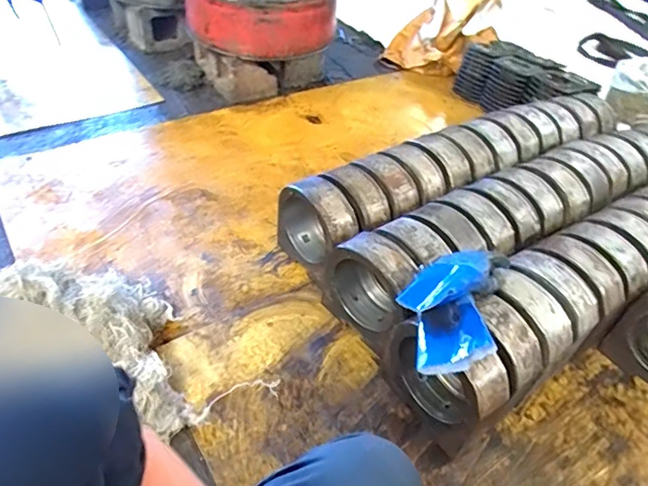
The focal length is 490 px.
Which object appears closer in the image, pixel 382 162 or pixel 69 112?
pixel 382 162

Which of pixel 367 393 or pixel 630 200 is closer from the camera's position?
pixel 367 393

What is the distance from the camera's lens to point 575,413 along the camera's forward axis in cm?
105.4

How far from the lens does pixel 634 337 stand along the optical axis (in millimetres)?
1112

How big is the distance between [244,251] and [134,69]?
0.972 metres

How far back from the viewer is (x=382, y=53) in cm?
220.1

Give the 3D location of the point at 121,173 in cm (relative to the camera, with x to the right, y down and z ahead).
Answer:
(-60.2, -20.6, 146.5)

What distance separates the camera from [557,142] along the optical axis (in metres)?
1.465

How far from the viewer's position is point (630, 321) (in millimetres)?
1074

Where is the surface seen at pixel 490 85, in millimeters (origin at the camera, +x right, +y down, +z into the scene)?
(632, -601, 1873)

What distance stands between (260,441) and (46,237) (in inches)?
30.52

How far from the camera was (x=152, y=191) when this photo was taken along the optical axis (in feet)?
4.701

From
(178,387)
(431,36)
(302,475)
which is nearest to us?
(302,475)

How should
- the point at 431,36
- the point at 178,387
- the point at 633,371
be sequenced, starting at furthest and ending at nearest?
1. the point at 431,36
2. the point at 633,371
3. the point at 178,387

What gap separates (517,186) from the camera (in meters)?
1.211

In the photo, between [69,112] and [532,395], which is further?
[69,112]

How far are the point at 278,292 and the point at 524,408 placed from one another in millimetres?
615

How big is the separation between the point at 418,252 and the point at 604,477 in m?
0.562

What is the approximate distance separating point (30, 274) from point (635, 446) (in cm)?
123.7

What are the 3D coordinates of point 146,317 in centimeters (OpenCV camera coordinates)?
(-38.7, 16.1, 107.0)

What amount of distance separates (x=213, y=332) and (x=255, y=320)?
99 millimetres

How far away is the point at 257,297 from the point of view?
120.3 cm

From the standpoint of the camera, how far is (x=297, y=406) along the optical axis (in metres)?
1.000
